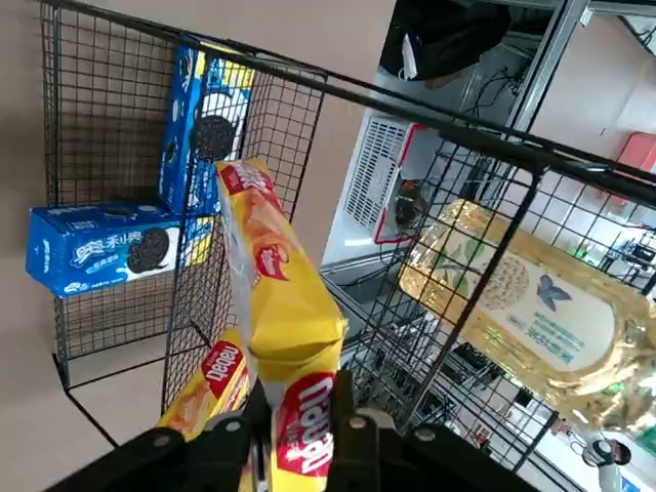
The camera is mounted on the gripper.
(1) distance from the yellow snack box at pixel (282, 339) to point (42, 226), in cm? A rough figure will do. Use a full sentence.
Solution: Measured in 3D, the distance from the yellow snack box at pixel (282, 339) to point (42, 226) is 31 cm.
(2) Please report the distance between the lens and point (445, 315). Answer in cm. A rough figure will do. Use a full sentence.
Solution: Point (445, 315) has a depth from the camera of 19 cm.
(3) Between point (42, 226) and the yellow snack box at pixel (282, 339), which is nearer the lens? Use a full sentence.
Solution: Of the yellow snack box at pixel (282, 339) and point (42, 226), nearest the camera position is the yellow snack box at pixel (282, 339).
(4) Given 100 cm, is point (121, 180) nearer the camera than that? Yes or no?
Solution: yes
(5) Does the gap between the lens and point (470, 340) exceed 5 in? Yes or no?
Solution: yes
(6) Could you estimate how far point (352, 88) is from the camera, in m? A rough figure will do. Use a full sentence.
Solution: Seen from the camera, point (352, 88) lies at a depth of 0.59 m.
